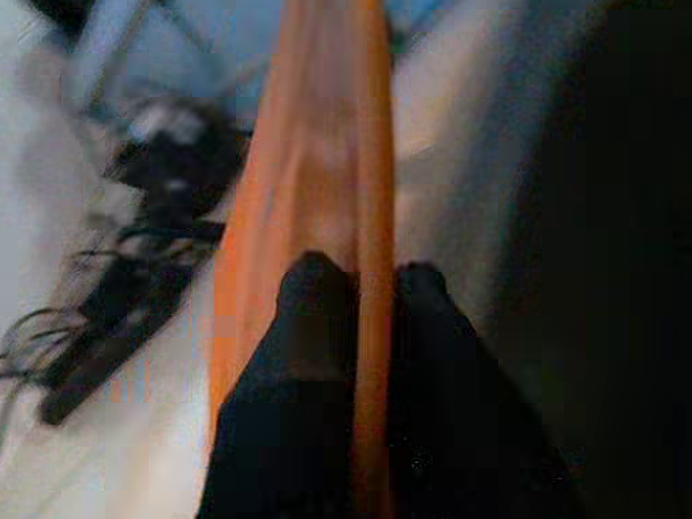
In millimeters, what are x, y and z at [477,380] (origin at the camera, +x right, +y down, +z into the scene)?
(15, 14, 64)

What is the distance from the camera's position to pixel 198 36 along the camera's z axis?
583 millimetres

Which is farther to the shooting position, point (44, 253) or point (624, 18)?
point (44, 253)

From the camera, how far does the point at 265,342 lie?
0.07 metres

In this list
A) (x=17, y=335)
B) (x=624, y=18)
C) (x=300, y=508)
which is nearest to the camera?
(x=300, y=508)

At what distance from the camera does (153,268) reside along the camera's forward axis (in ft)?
1.80

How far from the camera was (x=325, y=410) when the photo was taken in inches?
2.39

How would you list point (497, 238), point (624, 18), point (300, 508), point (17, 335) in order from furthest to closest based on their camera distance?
point (17, 335)
point (624, 18)
point (497, 238)
point (300, 508)

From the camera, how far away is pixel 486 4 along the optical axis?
392mm

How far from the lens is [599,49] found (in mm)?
272

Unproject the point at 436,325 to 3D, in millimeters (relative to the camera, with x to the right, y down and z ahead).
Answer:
(11, 8, 71)

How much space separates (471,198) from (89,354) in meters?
0.48

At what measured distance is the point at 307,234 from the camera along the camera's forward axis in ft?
0.44

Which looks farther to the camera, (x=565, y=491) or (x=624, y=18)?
(x=624, y=18)

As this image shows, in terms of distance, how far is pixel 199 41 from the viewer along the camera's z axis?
589 mm

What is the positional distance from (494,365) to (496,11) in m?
0.36

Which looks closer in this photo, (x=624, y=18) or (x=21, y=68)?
(x=624, y=18)

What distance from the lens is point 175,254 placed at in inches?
22.21

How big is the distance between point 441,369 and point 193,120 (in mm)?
640

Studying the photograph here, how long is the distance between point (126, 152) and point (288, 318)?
68.9cm

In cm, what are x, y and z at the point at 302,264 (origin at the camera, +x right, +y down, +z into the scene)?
(-0.7, 0.1, 8.7)

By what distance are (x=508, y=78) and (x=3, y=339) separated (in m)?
0.67

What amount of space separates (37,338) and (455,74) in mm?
616
